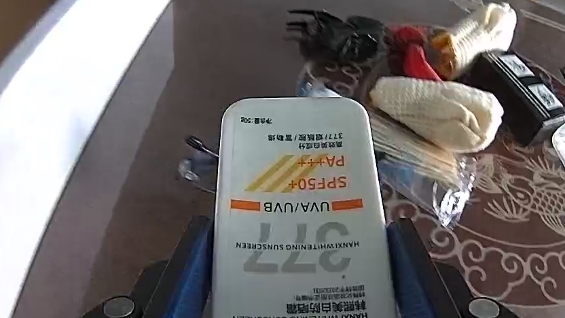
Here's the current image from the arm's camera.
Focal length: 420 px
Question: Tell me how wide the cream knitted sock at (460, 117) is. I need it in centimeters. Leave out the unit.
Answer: 4.5

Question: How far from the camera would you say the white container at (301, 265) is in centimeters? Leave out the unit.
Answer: 10.2

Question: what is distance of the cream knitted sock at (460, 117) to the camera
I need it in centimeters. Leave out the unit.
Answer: 27.8

